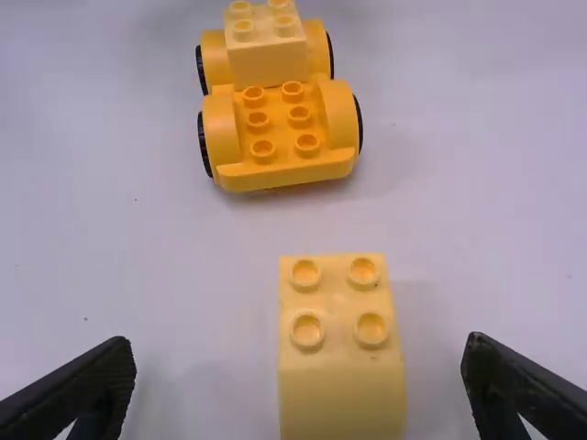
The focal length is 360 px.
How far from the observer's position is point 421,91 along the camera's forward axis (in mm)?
188

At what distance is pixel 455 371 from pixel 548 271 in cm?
5.4

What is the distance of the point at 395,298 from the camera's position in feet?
0.403

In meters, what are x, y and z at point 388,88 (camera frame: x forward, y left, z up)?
(0.189, -0.050, 0.072)

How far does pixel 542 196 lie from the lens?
0.146 m

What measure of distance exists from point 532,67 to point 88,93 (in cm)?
24.4

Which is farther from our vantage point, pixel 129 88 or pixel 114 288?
pixel 129 88

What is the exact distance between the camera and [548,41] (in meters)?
0.212

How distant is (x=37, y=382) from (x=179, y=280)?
0.061 m

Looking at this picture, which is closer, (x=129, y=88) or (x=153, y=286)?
(x=153, y=286)

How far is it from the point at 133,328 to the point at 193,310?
0.067 feet

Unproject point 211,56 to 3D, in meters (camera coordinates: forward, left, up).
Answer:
(0.149, 0.035, 0.070)

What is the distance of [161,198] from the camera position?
0.492 ft

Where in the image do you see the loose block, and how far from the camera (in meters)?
[340,368], 0.086 meters

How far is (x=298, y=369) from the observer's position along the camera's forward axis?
0.086m

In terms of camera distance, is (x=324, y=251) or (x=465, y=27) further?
(x=465, y=27)

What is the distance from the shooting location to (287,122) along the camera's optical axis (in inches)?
5.57

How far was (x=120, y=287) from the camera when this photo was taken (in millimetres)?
127
